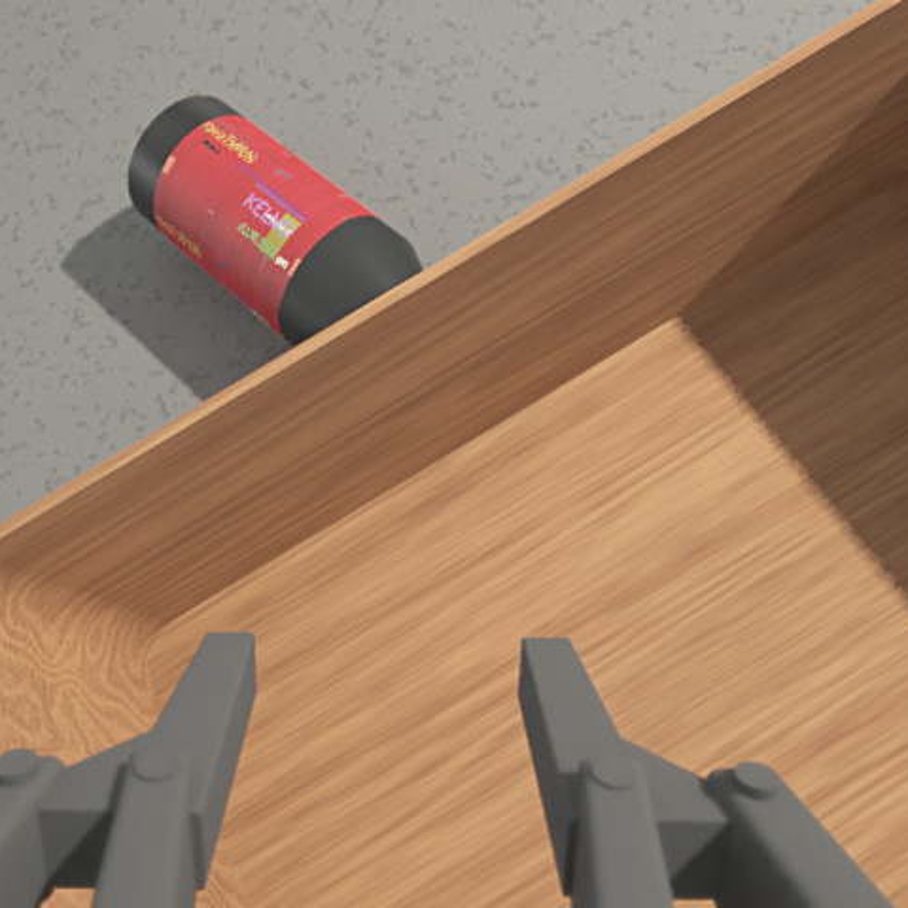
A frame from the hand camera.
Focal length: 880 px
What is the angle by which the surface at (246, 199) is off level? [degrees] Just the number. 8
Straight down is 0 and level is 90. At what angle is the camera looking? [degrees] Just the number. 19
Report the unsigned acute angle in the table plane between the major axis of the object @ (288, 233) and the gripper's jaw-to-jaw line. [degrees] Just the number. 43
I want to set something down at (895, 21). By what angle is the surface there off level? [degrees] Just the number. 90
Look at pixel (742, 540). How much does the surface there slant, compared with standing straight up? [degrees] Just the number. 90
